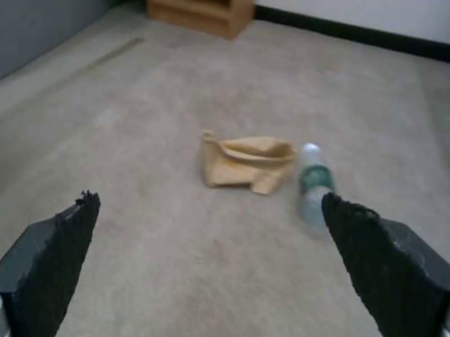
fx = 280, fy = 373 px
The longest side of the tan paper bag is approximately 17.6 cm.
